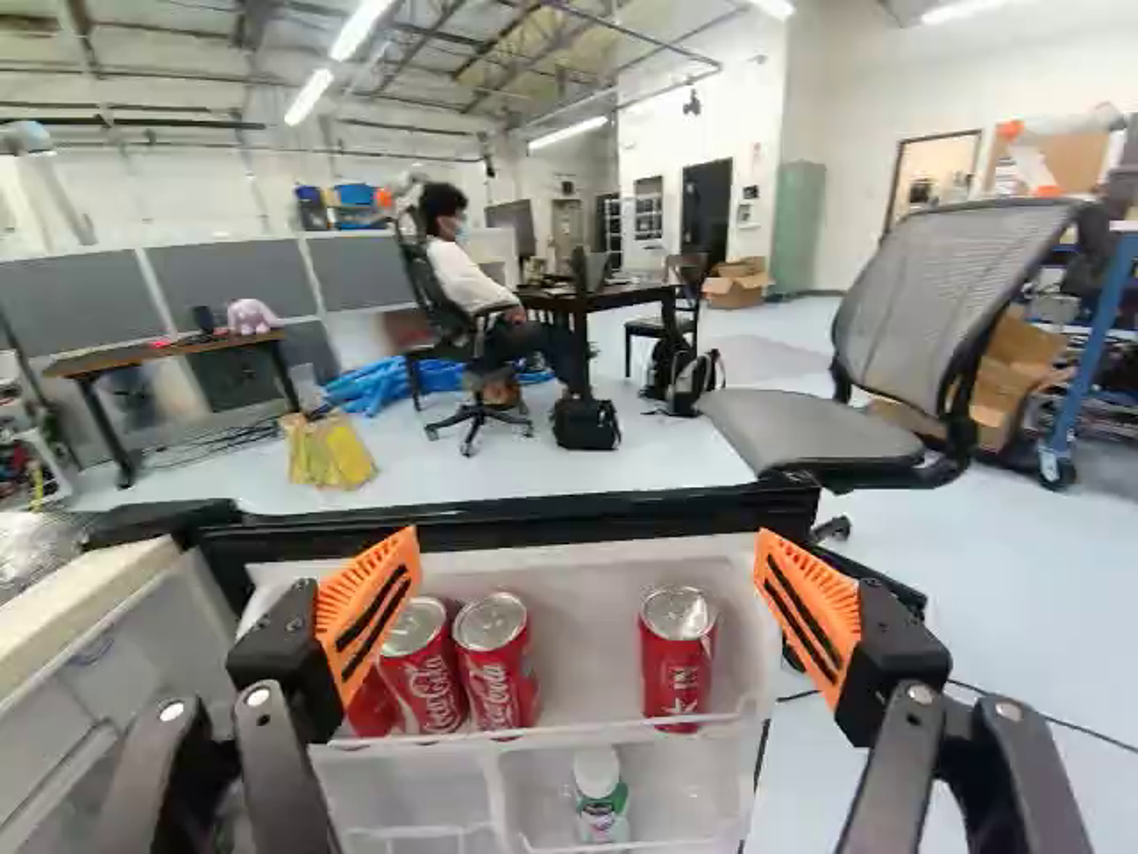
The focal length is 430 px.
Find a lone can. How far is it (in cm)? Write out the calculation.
Position in the image: (678, 660)
Edge pixels: (678, 586), (678, 714)
Span in pixels = 714 - 586 = 128 px
Actual span ≈ 9.1 cm
Distance from the camera = focal length × actual span / span in pixels = 430 × 9.1 / 128 = 30.6 cm
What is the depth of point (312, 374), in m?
2.999
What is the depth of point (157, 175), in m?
4.967
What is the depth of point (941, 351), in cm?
91.4
